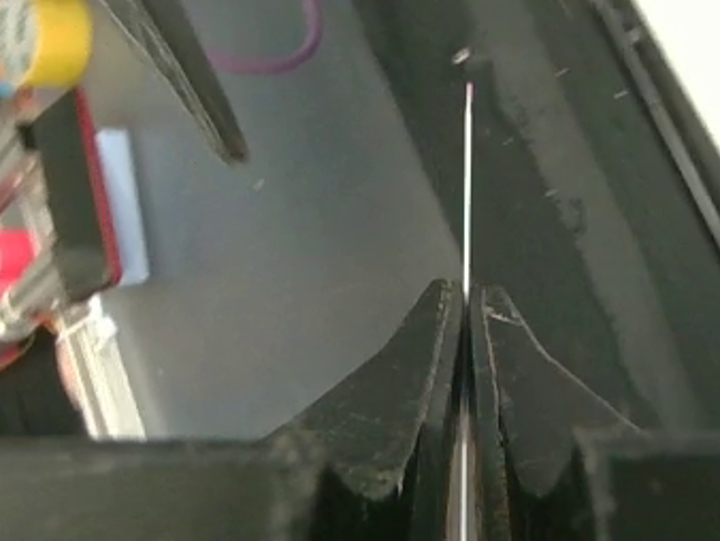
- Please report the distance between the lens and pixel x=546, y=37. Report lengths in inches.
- 16.0 in.
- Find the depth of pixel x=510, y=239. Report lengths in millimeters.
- 440 mm.
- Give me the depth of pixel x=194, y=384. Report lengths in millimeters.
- 661 mm.
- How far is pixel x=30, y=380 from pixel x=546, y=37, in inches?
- 27.5 in.
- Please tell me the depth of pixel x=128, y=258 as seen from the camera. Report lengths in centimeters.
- 67.3 cm.
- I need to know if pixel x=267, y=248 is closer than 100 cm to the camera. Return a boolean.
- True
